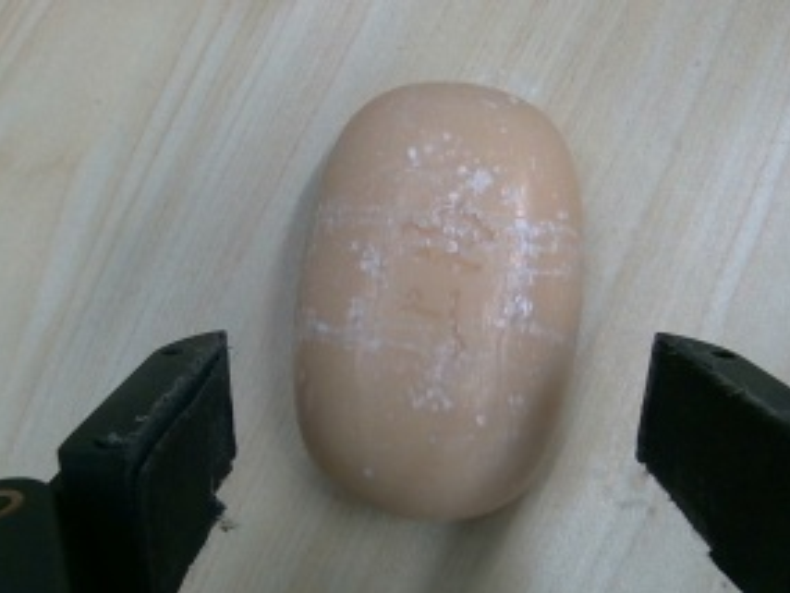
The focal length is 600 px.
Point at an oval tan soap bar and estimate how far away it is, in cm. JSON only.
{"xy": [439, 284], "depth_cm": 11.6}
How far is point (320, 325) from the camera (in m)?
0.118
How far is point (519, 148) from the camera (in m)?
0.121
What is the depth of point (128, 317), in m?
0.144
